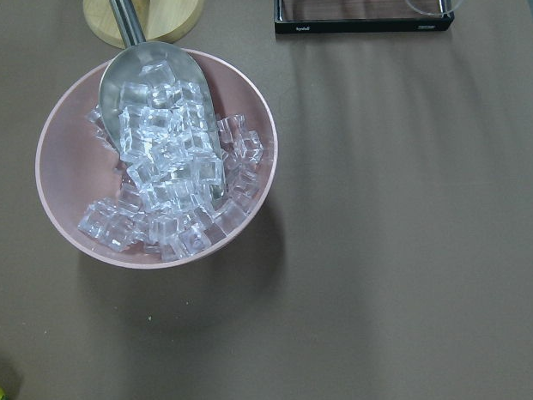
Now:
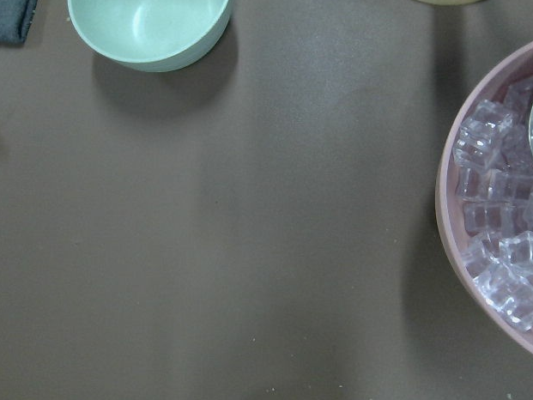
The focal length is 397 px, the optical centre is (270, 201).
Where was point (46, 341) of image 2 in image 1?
out of view
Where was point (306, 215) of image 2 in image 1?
[16, 196]
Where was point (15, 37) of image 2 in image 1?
out of view
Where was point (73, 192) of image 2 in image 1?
out of view
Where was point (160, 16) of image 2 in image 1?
out of view
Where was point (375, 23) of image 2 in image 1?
[86, 62]
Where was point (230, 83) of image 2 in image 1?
out of view
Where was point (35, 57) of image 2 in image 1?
out of view
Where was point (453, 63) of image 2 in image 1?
hidden
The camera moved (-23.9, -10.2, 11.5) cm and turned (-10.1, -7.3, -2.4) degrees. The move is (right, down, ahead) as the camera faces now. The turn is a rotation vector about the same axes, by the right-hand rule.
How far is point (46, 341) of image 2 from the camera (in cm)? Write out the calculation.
In image 1: out of view, so can't triangulate
Estimated depth ≈ 33.1 cm
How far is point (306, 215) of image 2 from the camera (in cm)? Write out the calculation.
In image 1: (16, 196)
Lens distortion: small
Without the rotation = (16, 196) rotated by (10.1, 7.3, 2.4) degrees = (80, 119)
Disparity in x = 80 - 306 = -226 px
Pixels from centre = 80 - 270 = -190 px
Depth = (focal length * move right - pixels from centre * move ahead) / disparity = (397 * (-23.9) - (-190) * 11.5) / (-226) = (-9488.3 - (-2185)) / (-226) = -7303.3 / (-226) = 32.3 cm
